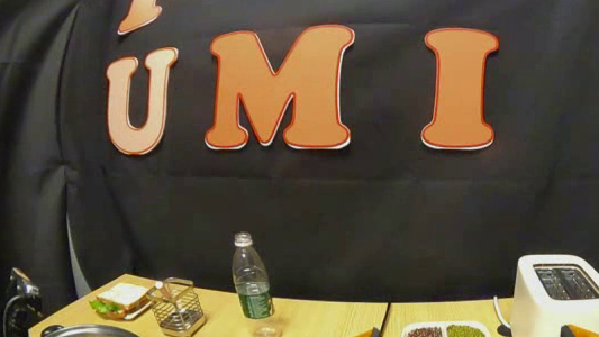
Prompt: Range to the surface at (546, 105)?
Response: Relative to the camera, the surface at (546, 105) sits at a depth of 652mm.

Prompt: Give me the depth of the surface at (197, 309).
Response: Measured from the camera, the surface at (197, 309) is 693mm away.

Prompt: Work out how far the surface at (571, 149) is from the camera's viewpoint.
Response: The surface at (571, 149) is at a depth of 642mm.

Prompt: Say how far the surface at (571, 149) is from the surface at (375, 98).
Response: Measured point to point, the surface at (571, 149) and the surface at (375, 98) are 479mm apart.

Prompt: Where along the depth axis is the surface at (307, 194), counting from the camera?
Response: Along the camera's viewing axis, the surface at (307, 194) is 834mm out.

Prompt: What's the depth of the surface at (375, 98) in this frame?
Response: The distance from the camera to the surface at (375, 98) is 767mm.

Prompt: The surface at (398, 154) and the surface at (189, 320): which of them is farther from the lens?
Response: Depth comparison of the surface at (398, 154) and the surface at (189, 320): the farther is the surface at (398, 154).

